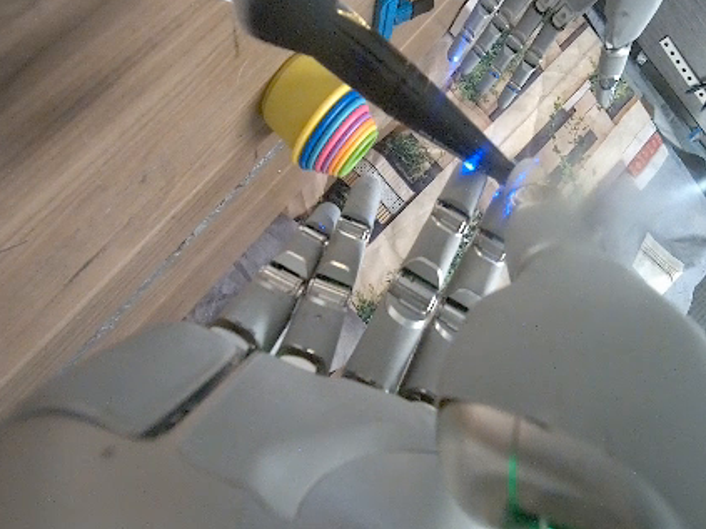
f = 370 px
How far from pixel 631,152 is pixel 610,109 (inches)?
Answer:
4 inches
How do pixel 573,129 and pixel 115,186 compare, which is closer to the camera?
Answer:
pixel 115,186
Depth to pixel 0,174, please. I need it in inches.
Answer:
7 inches
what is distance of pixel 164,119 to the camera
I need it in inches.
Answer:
9 inches
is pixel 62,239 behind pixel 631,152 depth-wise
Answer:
no
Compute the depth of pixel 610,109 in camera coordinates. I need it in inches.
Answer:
34 inches
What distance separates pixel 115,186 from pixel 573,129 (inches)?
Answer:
36 inches
